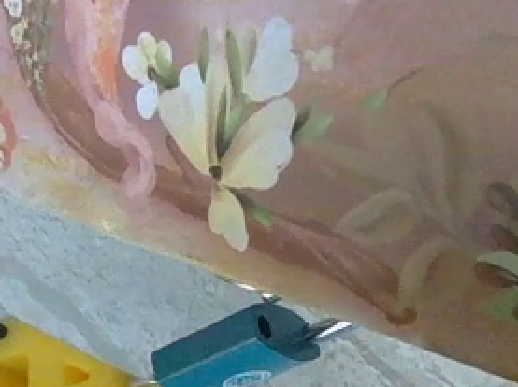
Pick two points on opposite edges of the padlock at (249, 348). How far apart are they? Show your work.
Actual size ≈ 1.4 cm
Endpoints: (234, 315), (265, 381)
Apparent size = √((265 - 234)² + (381 - 315)²) = 73 px
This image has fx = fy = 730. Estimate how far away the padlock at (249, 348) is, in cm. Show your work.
Distance = focal length × actual size / apparent size = 730 × 1.4 / 73 = 14.0 cm
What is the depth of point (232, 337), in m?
0.134
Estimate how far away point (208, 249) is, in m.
0.110
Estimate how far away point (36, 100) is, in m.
0.133
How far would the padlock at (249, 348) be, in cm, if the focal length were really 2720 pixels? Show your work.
Distance = focal length × actual size / apparent size = 2720 × 1.4 / 73 = 52.2 cm
